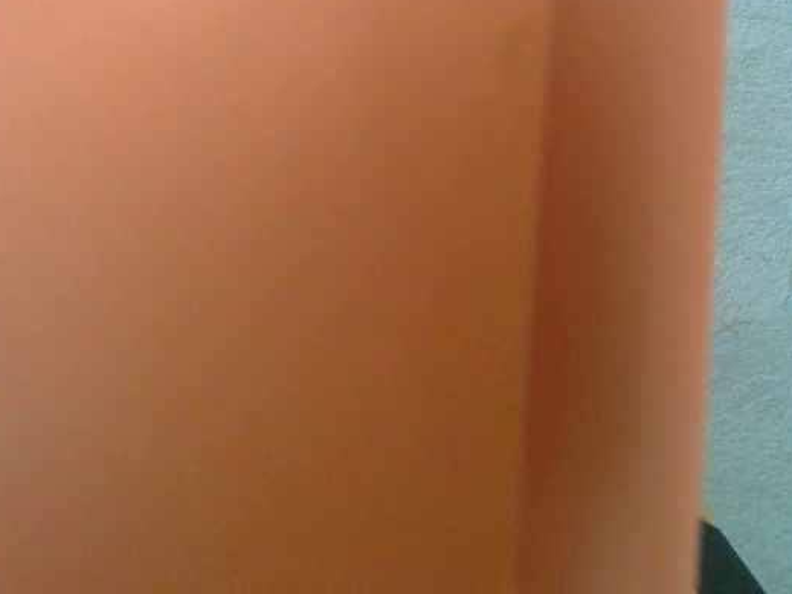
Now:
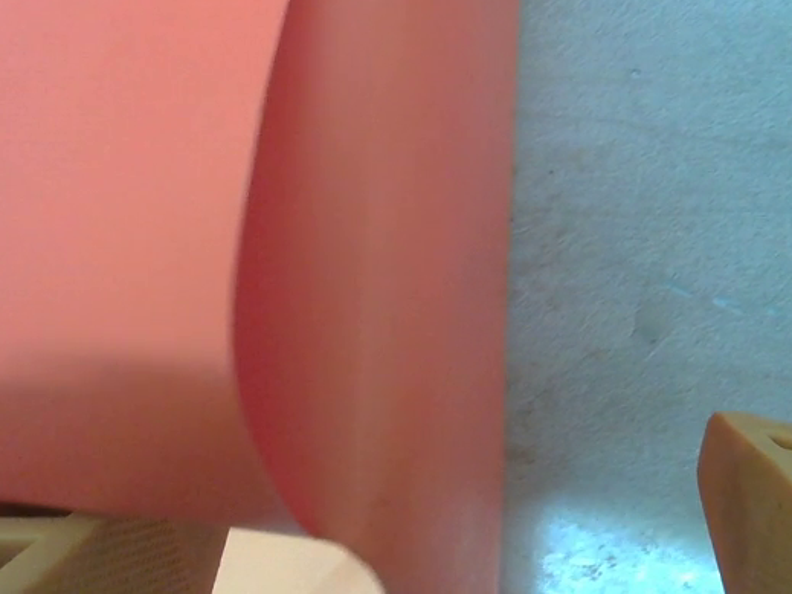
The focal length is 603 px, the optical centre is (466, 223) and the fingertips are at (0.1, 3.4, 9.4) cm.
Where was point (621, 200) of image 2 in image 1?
[775, 123]
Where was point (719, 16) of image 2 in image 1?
out of view
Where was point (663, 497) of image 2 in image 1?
out of view
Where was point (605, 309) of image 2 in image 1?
[747, 267]
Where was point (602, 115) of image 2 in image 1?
[751, 10]
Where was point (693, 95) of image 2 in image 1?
out of view
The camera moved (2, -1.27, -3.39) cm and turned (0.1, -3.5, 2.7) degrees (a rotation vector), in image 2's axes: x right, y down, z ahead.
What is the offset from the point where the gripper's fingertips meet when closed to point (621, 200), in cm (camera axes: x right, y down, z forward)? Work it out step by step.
In image 1: (775, 123)
Lens distortion: small
Corrected for the turn = (775, 123) rotated by (-0.1, 3.5, -2.7) degrees = (818, 105)
Disparity in x = 818 - 621 = 197 px
Pixels from centre = 818 - 466 = 352 px
Depth = (focal length × move right - pixels from centre × move ahead) / disparity = (603 × 2 - 352 × (-3.39)) / 197 = (1206 - (-1193.28)) / 197 = 2399.28 / 197 = 12.2 cm
Right of the camera = (x - centre x) × depth / focal length = (621 - 466) × 12.2 / 603 = 3.1 cm
Down from the camera = (y - centre y) × depth / focal length = (200 - 223) × 12.2 / 603 = -0.5 cm
From the fingertips = (right, down, depth) - fingertips = (3.1, -0.5, 12.2) - (0.1, 3.4, 9.4) = (3.0, -3.9, 2.8) cm
If I closed now, would that point be between the fingertips? no
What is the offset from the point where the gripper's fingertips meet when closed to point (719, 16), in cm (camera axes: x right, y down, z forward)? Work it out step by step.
In image 1: out of view, so can't triangulate
Depth by eye ≈ 11.8 cm
Right of the camera = (x - centre x) × depth / focal length = (719 - 466) × 11.8 / 603 = 5.0 cm
Down from the camera = (y - centre y) × depth / focal length = (16 - 223) × 11.8 / 603 = -4.1 cm
From the fingertips = (right, down, depth) - fingertips = (5.0, -4.1, 11.8) - (0.1, 3.4, 9.4) = (4.9, -7.5, 2.4) cm
If I closed now, would that point be between the fingertips? no
